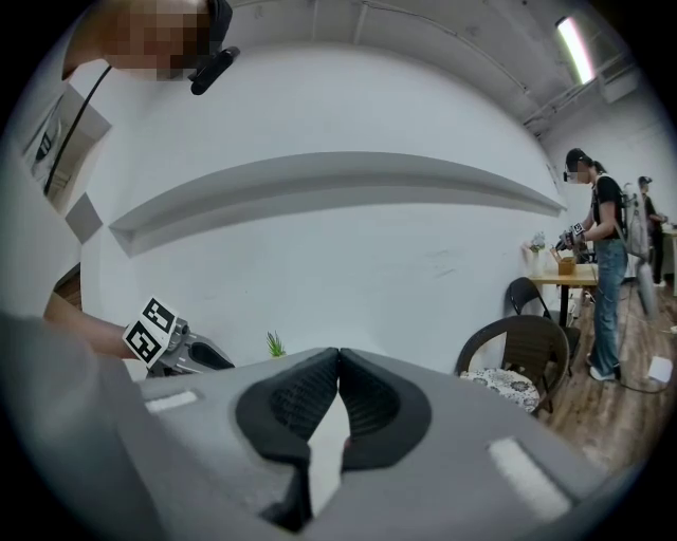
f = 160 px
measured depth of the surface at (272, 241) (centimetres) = 61.2
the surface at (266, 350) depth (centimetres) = 58.0
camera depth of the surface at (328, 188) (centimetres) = 66.1
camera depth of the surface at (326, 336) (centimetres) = 62.1
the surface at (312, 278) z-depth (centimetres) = 62.8
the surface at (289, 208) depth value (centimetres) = 63.0
